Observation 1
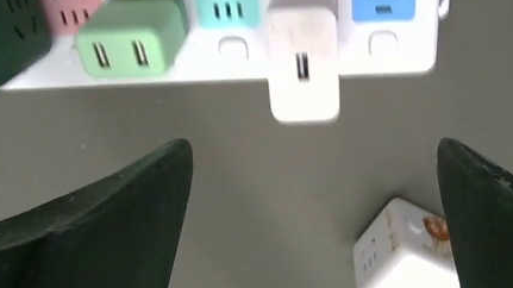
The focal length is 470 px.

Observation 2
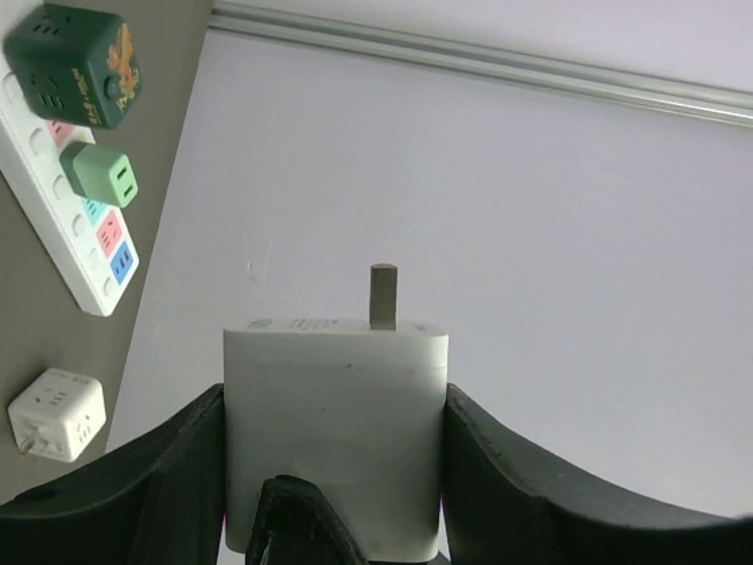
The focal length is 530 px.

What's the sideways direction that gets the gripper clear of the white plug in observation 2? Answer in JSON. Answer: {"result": "right"}
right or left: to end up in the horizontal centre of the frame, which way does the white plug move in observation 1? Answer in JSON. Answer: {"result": "left"}
